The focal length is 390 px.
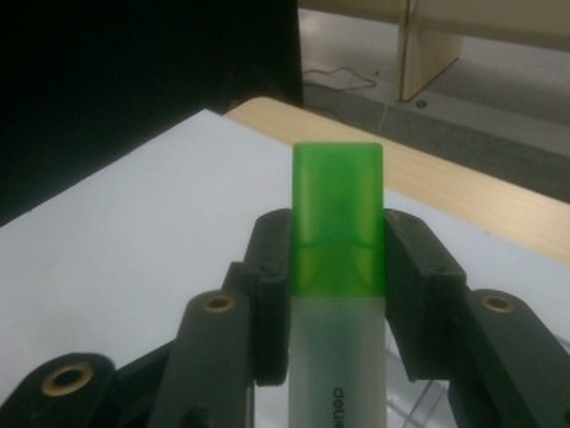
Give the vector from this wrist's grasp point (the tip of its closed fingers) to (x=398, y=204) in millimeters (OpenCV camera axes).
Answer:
(95, -16, 256)

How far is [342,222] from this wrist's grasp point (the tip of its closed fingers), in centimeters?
3.2

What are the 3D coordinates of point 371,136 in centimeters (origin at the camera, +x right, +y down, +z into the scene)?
(11.2, -10.0, 49.6)

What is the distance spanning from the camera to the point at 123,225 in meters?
0.396

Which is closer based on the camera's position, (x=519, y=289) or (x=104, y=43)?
(x=519, y=289)

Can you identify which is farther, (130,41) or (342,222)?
(130,41)

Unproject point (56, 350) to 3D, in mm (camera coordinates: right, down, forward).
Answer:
(-175, 105, 303)

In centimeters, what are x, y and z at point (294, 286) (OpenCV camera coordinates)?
(0.2, 1.5, 8.2)

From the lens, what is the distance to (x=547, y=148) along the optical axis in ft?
4.711

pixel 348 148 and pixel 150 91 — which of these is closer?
pixel 348 148

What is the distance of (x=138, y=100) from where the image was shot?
1.109 m

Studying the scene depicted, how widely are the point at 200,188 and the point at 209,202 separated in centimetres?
2.9

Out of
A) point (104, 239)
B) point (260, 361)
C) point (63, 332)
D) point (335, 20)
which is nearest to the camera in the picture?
point (260, 361)

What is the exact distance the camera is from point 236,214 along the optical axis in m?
0.387

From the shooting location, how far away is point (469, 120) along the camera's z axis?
1630 mm

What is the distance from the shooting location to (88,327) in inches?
12.37

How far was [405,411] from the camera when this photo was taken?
0.238 m

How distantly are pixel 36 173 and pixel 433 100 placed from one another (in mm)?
1587

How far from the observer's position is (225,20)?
1.312 meters

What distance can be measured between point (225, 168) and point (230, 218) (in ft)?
0.274

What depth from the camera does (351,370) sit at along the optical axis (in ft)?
0.259

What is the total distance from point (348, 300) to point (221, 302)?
2.7 cm

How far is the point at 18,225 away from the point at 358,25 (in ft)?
8.399

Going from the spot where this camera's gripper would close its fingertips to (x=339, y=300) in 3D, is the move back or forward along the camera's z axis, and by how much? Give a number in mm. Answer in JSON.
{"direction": "back", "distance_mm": 32}

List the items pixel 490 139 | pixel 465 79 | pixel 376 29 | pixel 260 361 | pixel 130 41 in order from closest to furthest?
pixel 260 361 → pixel 130 41 → pixel 490 139 → pixel 465 79 → pixel 376 29

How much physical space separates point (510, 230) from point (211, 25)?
1.219m

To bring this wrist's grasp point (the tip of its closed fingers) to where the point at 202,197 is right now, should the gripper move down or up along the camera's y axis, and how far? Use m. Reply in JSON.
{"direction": "up", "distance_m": 0.024}
